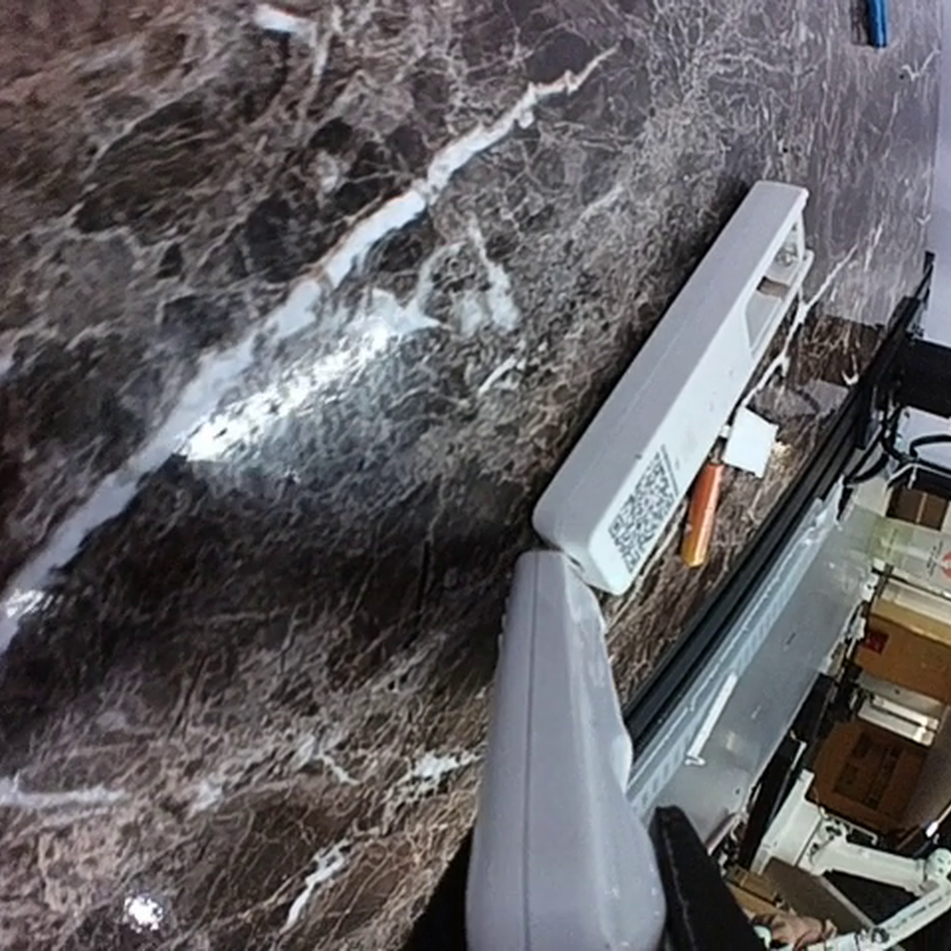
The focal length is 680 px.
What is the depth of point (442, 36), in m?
0.102
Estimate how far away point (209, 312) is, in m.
0.089
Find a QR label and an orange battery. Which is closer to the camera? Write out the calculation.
QR label: at (644, 514), depth ≈ 17.9 cm
Orange battery: at (702, 516), depth ≈ 25.6 cm
Compare the depths: 17.9 < 25.6
Closer: QR label
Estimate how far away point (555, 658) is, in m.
0.106
